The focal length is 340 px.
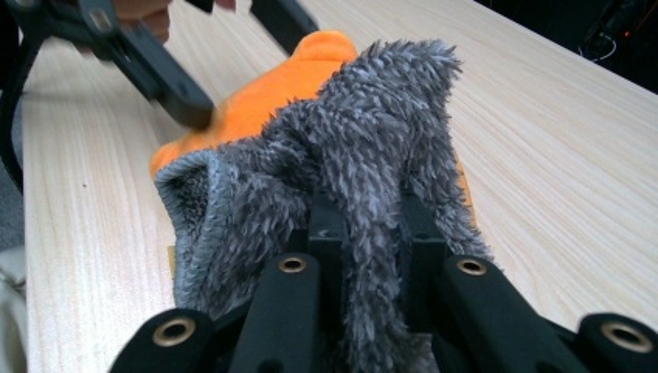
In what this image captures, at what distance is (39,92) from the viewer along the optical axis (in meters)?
0.274

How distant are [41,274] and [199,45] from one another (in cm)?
26.4

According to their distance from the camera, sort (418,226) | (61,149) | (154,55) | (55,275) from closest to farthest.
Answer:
(418,226)
(154,55)
(55,275)
(61,149)

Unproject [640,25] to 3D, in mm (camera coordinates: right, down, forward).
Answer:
(1256, -647, 1358)

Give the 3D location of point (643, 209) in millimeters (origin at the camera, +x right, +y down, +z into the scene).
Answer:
(243, 18, 258)

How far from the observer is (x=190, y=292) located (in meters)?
0.093

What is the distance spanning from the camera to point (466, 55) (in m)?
0.408

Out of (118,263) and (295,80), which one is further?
(118,263)

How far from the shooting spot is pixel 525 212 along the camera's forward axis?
243 mm

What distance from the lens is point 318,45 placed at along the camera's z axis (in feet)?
0.491

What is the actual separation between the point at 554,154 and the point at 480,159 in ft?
0.243

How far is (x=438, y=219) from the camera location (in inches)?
3.89

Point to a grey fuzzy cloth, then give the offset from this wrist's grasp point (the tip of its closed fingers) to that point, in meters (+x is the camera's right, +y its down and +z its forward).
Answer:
(365,148), offset (0.001, -0.016, -0.026)

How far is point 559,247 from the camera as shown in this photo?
8.84 inches

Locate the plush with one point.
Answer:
(272, 86)

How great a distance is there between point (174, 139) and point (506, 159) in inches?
10.50

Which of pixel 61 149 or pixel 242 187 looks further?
pixel 61 149

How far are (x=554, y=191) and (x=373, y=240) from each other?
0.247 metres

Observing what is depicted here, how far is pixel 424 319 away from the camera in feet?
0.248
